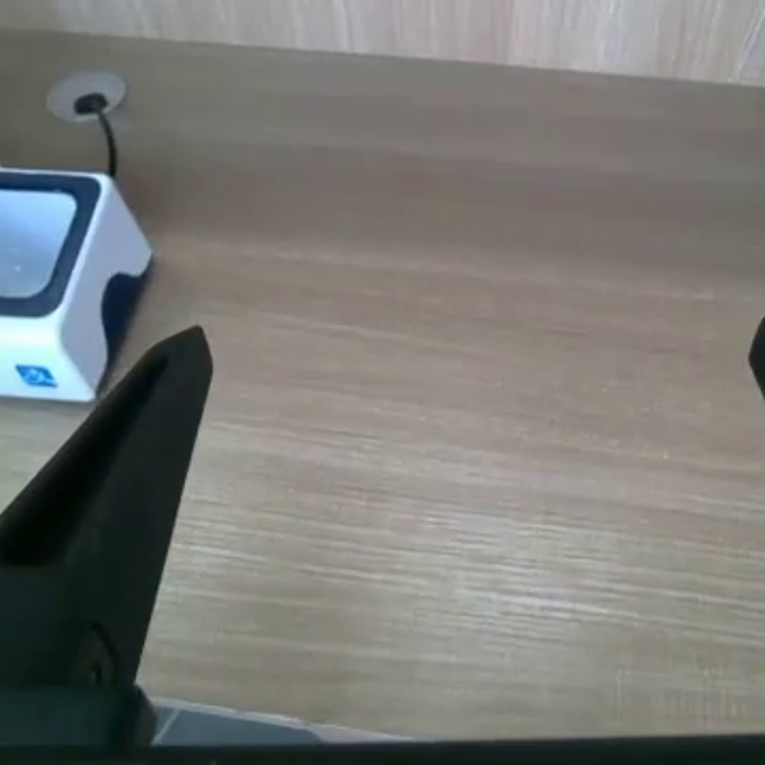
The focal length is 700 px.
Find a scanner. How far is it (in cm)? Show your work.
Position in the image: (13, 277)
Opposite edges: (9, 394), (27, 171)
Size in the image = √((27 − 9)² + (394 − 171)²) = 224 px
Actual size ≈ 12.1 cm
Distance from the camera = focal length × actual size ÷ size in the image = 700 × 12.1 ÷ 224 = 37.8 cm
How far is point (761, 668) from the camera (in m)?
0.314
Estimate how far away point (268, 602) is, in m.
0.326
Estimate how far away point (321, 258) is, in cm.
43.9
